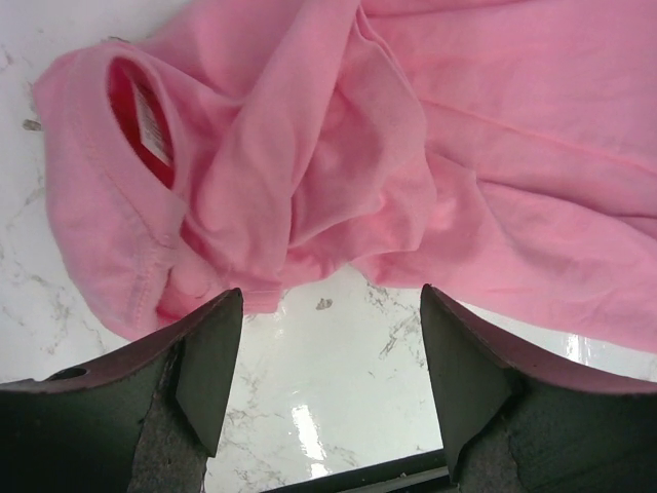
To look directly at the small white label at pixel 151,138, should a person facing the camera head-on turn right or left?
right
Which side of centre would the pink cloth at pixel 462,146 appear on in a copy of this photo wrongly mirrored left-to-right twice, right or left?
right
From the wrist camera's view, on which side of the gripper, right or left, could another object sit without sharing the small white label at pixel 151,138's side?
right
